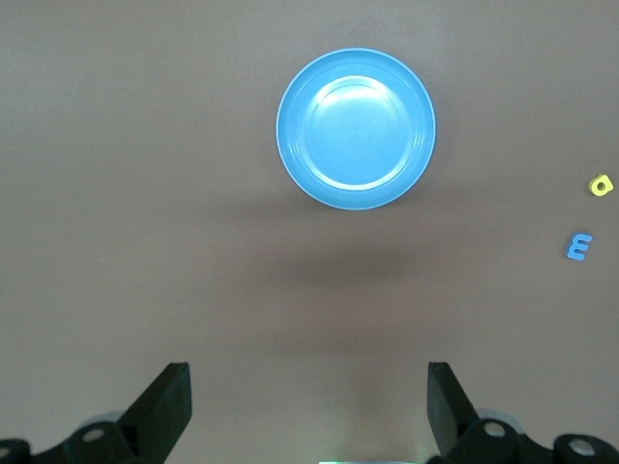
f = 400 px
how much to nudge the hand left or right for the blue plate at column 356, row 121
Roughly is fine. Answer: Right by 4 cm.
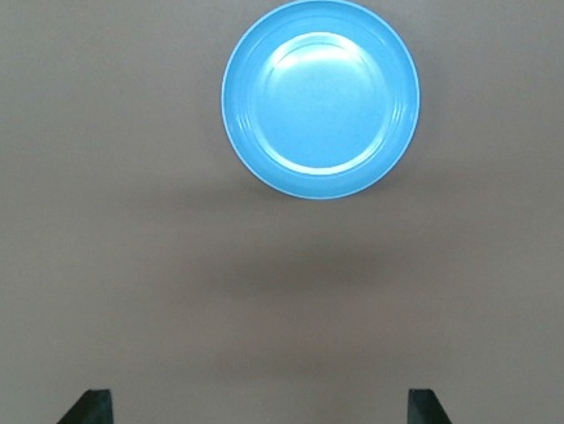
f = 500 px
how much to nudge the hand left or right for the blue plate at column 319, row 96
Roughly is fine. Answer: Right by 4 cm.
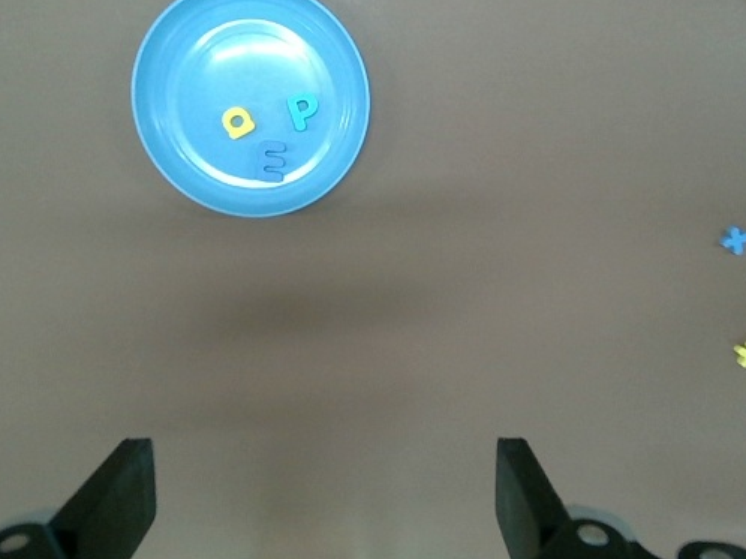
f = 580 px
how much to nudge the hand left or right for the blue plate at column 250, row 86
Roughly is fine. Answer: Left by 9 cm.
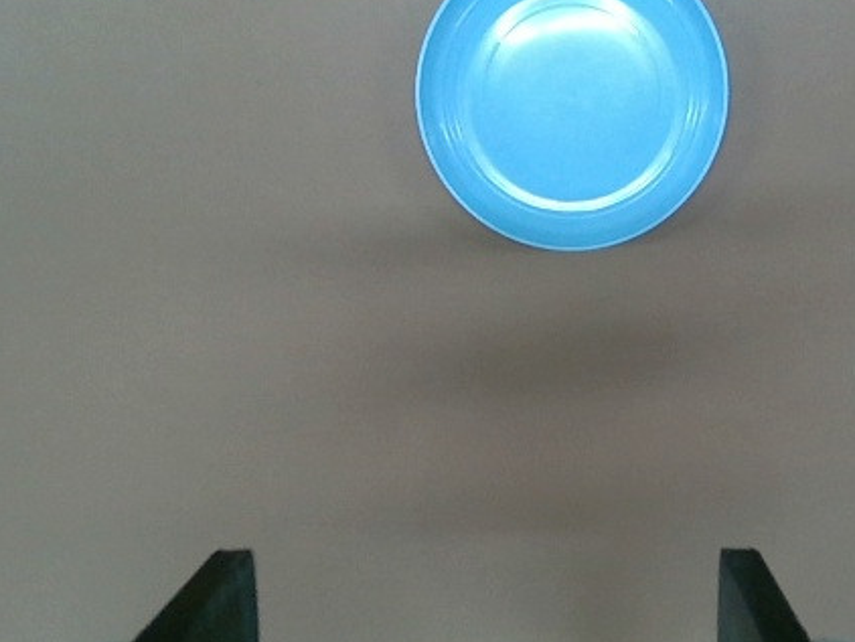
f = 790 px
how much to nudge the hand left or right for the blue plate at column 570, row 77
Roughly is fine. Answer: Right by 3 cm.
